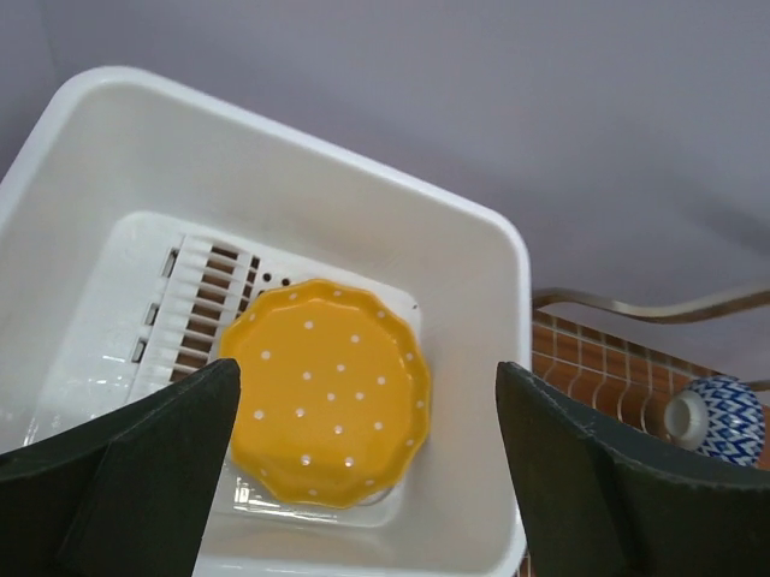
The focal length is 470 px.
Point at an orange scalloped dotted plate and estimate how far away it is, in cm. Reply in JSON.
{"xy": [330, 429], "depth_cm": 39.8}
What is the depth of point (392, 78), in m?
0.32
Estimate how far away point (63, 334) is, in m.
0.35
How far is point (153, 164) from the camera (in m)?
0.35
